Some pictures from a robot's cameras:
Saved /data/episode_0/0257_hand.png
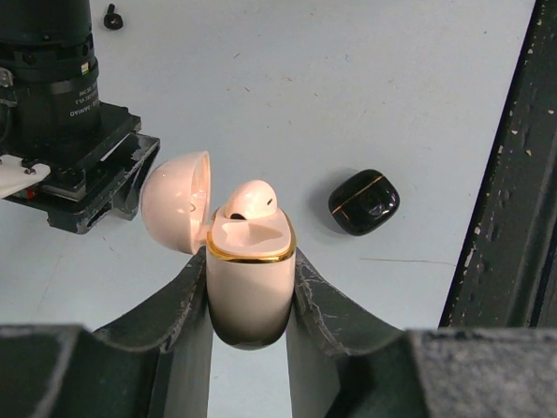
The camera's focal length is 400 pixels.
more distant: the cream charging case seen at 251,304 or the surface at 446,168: the surface at 446,168
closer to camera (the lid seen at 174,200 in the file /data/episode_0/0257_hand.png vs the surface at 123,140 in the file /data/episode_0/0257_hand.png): the lid seen at 174,200 in the file /data/episode_0/0257_hand.png
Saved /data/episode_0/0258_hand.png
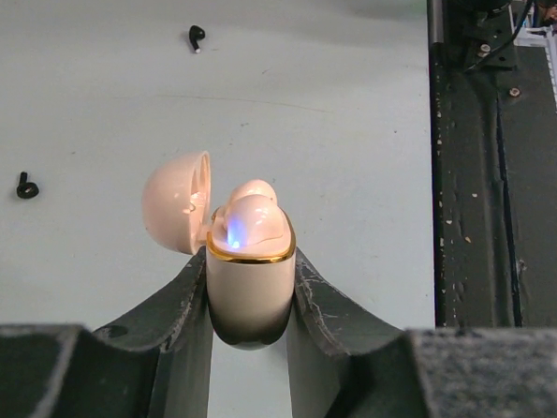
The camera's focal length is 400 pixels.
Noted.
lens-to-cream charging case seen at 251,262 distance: 4 in
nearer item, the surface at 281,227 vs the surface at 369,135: the surface at 281,227
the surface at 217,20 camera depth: 18 in
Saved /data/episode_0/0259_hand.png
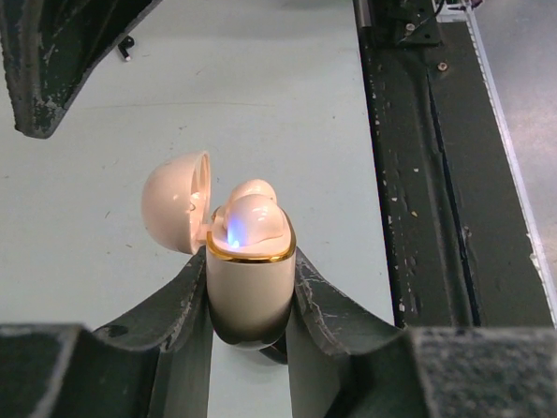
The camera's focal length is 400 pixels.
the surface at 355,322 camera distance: 3 in
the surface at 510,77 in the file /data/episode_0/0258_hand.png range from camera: 17 in
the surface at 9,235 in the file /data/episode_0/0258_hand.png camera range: 14 in
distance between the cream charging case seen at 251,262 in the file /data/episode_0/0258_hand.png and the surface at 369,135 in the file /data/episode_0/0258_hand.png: 13 in
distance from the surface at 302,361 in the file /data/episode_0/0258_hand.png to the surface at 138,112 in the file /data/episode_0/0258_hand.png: 14 in
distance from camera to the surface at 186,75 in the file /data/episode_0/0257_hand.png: 15 in
